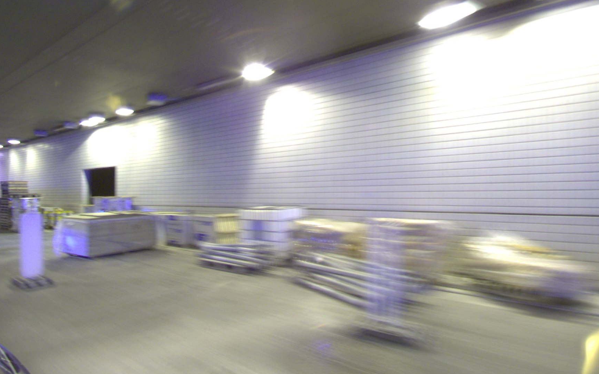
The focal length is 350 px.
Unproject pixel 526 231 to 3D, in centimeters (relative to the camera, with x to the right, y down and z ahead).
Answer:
(350, 68, 554)

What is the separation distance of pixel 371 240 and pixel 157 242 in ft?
19.3

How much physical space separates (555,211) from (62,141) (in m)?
18.7

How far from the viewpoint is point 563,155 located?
5.37 m

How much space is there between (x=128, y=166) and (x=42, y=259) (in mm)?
5524

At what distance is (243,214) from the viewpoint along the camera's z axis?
360 inches

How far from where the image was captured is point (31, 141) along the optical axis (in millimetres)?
18146

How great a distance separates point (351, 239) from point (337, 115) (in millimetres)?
2782

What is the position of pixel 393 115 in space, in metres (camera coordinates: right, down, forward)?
(1.83, -1.36, 6.89)

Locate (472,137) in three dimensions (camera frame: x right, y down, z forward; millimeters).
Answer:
(2946, -816, 6070)

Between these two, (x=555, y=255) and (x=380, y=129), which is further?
(x=380, y=129)

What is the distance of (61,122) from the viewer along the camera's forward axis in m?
13.8

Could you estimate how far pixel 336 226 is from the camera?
6518mm

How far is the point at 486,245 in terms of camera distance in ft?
16.6

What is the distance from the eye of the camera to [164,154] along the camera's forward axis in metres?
11.4

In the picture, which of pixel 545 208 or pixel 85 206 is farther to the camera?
pixel 85 206

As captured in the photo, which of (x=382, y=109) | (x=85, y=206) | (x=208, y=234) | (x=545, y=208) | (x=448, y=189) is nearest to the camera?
(x=545, y=208)

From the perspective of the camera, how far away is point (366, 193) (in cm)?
721

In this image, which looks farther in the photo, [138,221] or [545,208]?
[138,221]

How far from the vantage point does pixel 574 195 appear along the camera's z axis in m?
5.27

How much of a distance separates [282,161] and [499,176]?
454cm

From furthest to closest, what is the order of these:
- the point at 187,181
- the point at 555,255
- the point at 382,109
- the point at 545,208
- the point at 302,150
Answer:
the point at 187,181, the point at 302,150, the point at 382,109, the point at 545,208, the point at 555,255

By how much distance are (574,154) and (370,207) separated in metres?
3.31
